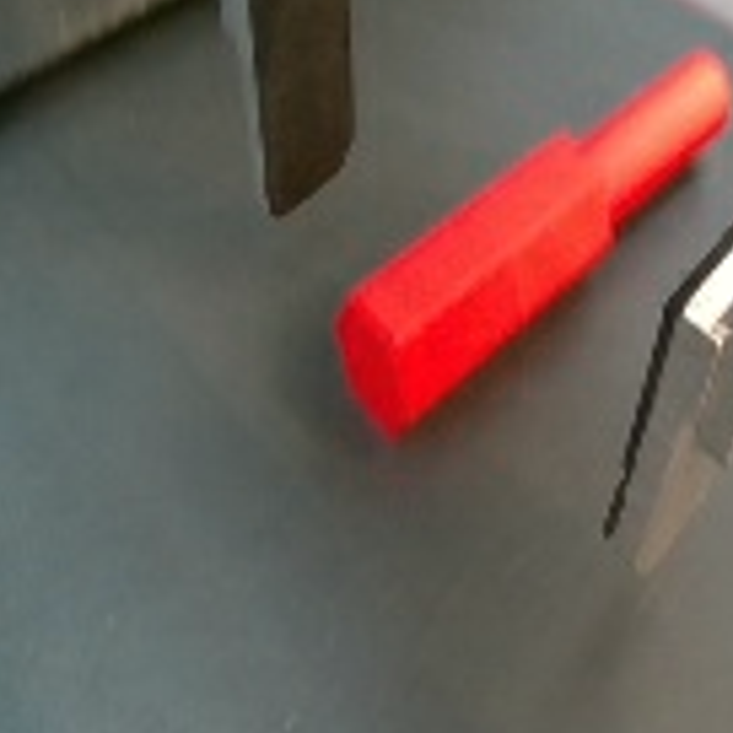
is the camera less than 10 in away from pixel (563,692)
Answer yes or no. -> Yes.
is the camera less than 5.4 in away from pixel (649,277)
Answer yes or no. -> No.
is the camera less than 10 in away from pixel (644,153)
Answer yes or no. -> Yes.
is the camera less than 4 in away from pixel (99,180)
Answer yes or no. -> No.
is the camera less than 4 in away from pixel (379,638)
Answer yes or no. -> No.
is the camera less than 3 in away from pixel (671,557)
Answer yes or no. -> No.
